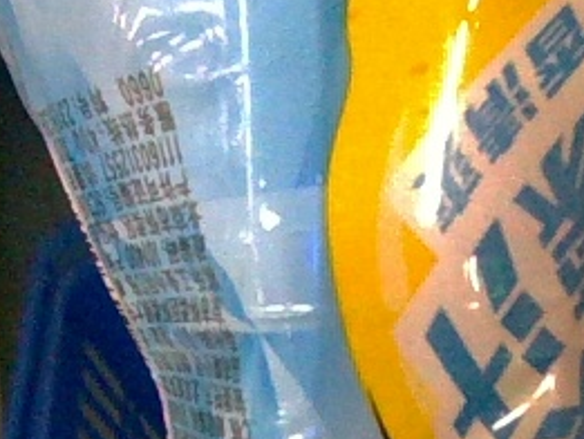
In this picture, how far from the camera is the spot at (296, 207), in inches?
2.4
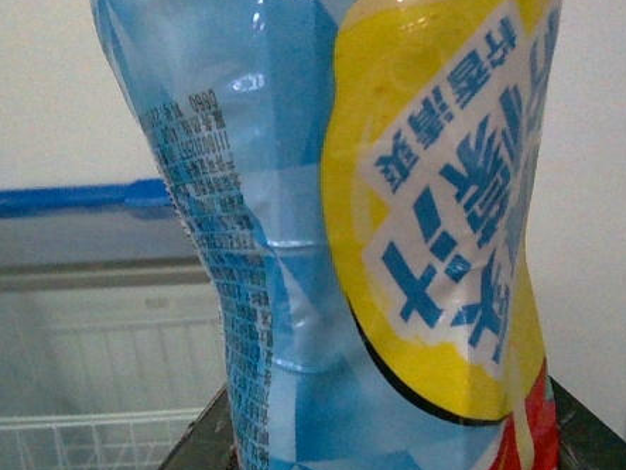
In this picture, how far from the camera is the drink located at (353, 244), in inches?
2.4
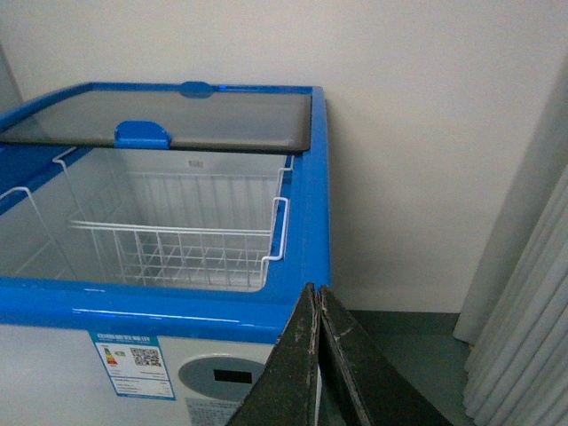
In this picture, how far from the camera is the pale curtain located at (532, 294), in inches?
28.2
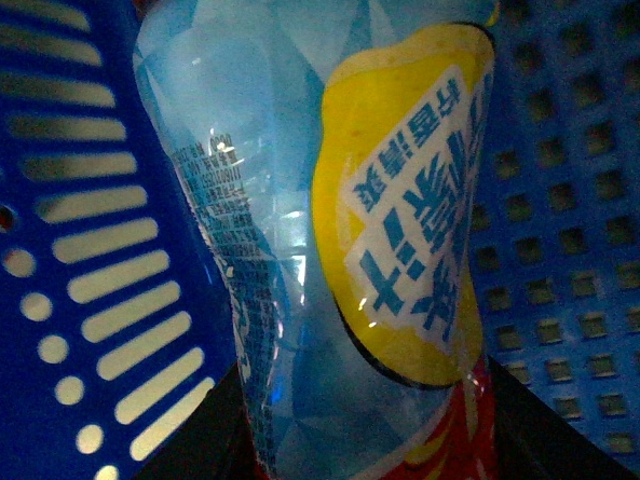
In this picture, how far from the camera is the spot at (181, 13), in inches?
2.4
